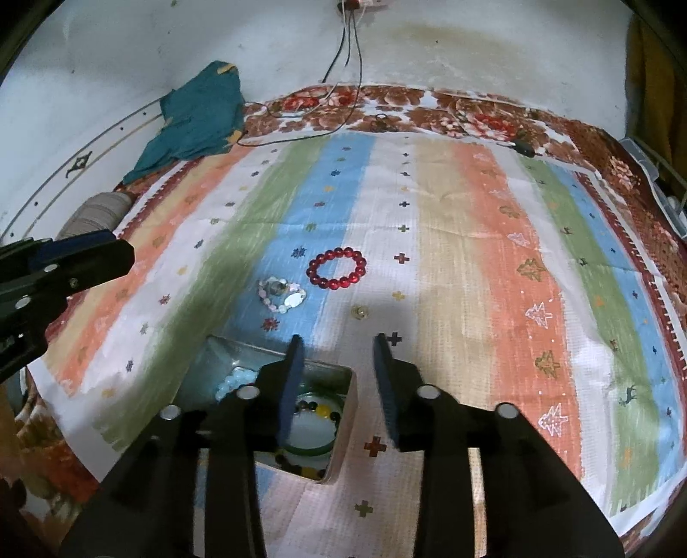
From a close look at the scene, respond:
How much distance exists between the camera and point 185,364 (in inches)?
10.27

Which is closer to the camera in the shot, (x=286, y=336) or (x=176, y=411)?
(x=176, y=411)

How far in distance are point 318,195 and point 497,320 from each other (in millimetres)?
355

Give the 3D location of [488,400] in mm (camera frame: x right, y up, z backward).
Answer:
(143, -118, -212)

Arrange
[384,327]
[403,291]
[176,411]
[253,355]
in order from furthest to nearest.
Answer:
[403,291] > [384,327] > [253,355] > [176,411]

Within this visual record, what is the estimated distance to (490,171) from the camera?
47.9 centimetres

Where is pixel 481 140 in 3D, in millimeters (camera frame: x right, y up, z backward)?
(388, 391, -588)

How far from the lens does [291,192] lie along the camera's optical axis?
0.476 metres

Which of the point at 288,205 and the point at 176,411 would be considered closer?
the point at 176,411

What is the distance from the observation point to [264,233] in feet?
1.333

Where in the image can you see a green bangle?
(309,452)

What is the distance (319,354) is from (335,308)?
5.8cm

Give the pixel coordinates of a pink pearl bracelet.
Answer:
[281,294]

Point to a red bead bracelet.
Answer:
(337, 269)

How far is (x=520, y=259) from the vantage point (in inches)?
12.51

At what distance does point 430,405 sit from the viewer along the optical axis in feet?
0.236

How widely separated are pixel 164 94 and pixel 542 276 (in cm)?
152.9

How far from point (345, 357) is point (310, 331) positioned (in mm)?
51

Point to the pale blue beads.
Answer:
(234, 382)

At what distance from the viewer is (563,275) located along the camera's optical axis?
0.294 m

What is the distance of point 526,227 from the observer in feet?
1.178
